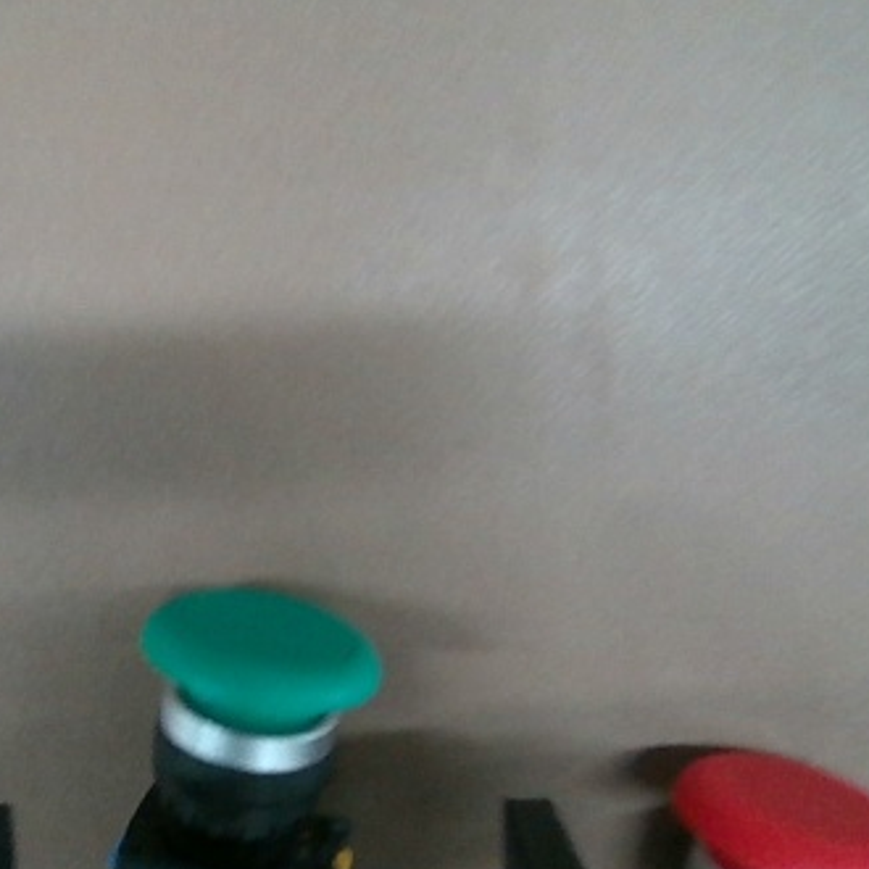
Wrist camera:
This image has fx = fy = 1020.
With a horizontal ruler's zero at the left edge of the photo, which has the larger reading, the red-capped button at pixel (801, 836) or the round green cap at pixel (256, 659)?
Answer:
the red-capped button
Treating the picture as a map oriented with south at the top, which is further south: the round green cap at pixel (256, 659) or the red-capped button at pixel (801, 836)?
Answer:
the round green cap
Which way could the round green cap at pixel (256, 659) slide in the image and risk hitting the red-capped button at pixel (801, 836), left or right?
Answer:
right
